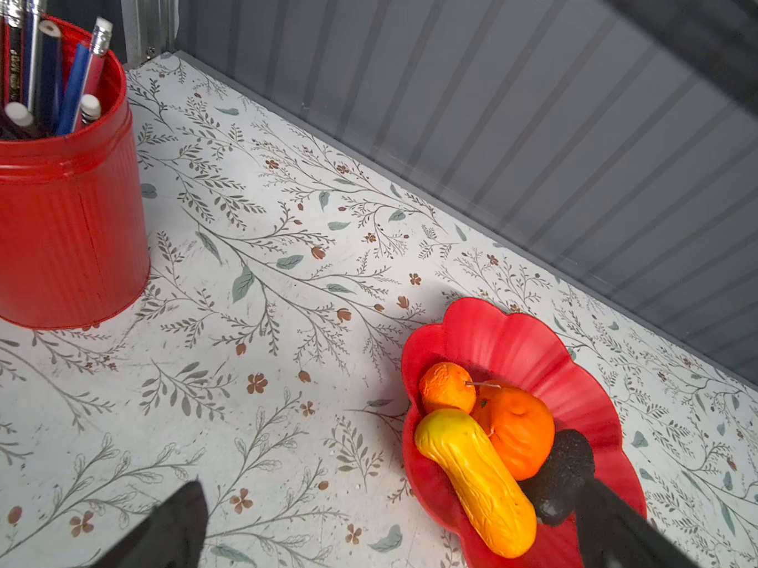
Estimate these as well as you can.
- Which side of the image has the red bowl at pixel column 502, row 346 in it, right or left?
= right
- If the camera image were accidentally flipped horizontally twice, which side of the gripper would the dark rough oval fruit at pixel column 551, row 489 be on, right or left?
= right
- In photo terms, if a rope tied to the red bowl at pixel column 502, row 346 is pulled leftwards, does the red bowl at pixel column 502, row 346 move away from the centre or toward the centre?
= toward the centre
